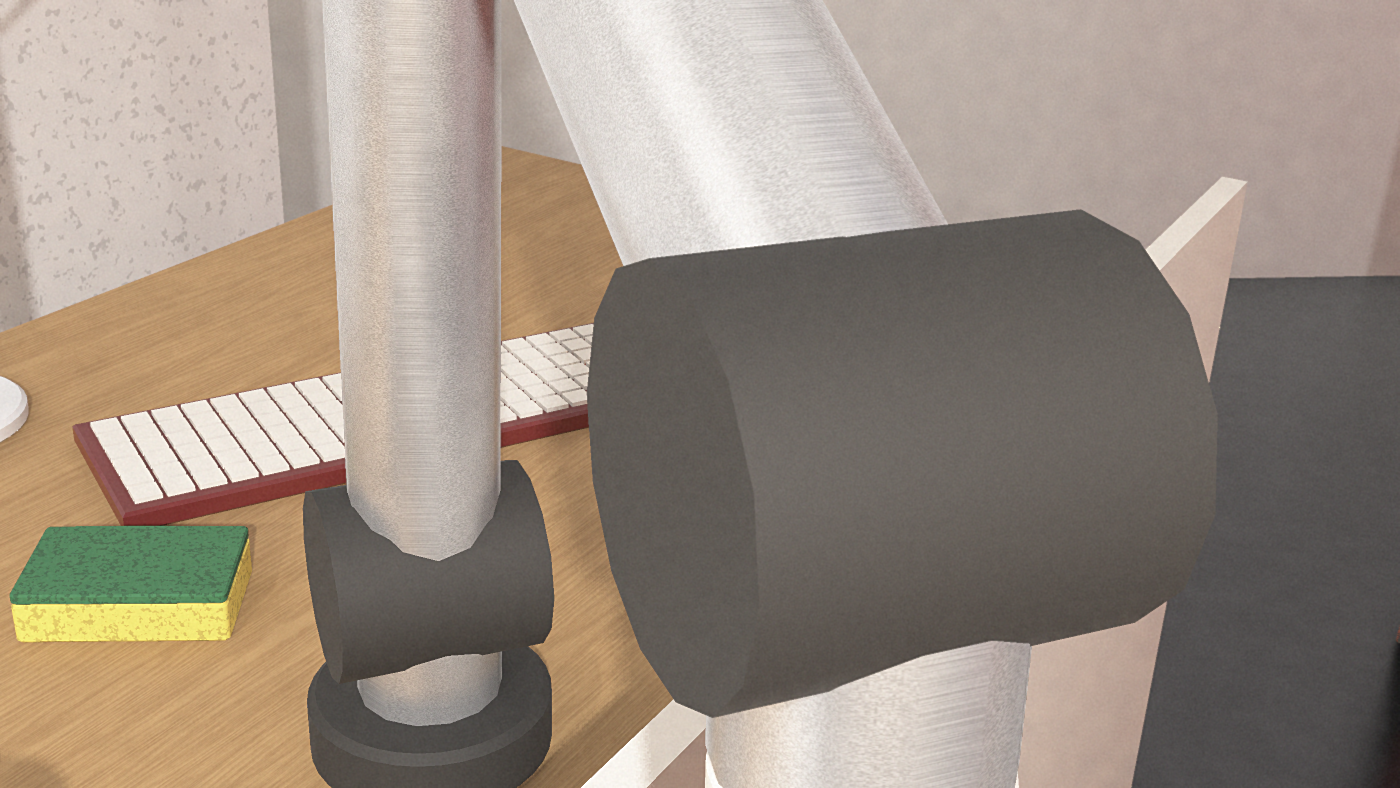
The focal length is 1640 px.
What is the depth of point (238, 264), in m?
1.334
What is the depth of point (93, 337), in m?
1.195
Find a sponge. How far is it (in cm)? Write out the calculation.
Location: (132, 584)
Edge pixels: (15, 583), (247, 583)
Size in pixels = 247 − 15 = 232 px
True size ≈ 11.5 cm
Distance from the camera = focal length × true size ÷ size in pixels = 1640 × 11.5 ÷ 232 = 81.3 cm
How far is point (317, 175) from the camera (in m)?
3.590
